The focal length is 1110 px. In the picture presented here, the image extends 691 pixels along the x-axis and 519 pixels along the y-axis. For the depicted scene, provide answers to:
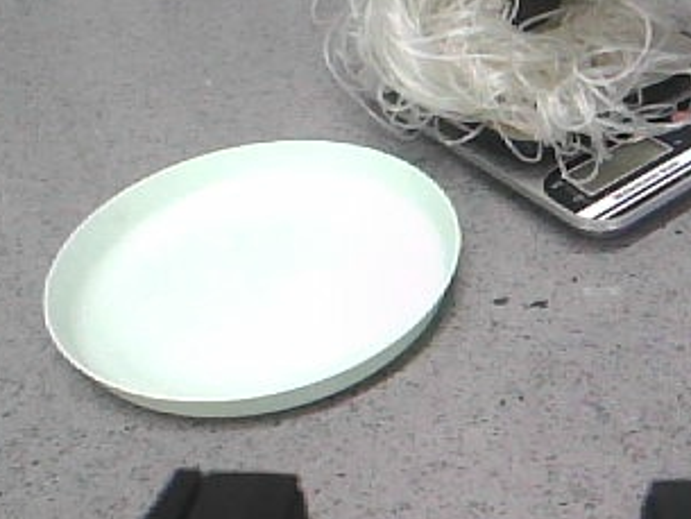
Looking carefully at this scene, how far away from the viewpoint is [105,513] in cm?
42.3

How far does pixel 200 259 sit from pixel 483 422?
17.0 cm

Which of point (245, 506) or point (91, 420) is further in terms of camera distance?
point (91, 420)

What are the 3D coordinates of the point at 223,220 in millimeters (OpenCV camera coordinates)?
(-59, -19, 551)

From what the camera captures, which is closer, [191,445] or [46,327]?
[191,445]

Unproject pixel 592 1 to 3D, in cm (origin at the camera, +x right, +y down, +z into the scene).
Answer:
(11.7, -12.3, 52.2)

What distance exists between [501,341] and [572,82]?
130 millimetres

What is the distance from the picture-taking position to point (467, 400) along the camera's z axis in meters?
0.437

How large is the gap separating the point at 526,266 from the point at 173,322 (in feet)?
0.518

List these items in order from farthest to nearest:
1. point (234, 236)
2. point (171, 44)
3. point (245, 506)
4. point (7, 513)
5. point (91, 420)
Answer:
point (171, 44)
point (234, 236)
point (91, 420)
point (7, 513)
point (245, 506)

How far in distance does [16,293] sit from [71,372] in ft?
0.233

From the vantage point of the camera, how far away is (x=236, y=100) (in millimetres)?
659

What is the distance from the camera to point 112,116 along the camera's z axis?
2.174 feet

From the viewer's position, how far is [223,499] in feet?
0.351

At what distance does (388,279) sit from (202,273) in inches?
3.48

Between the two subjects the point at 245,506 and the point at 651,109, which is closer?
the point at 245,506

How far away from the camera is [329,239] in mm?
527

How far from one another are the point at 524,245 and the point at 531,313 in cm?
4.7

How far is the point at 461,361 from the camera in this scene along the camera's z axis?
0.455m

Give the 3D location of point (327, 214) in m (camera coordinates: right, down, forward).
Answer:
(-0.009, -0.022, 0.543)

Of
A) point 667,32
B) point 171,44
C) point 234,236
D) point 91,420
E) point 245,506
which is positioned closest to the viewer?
point 245,506

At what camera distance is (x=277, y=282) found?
50.7 centimetres

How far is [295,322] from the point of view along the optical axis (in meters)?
0.482
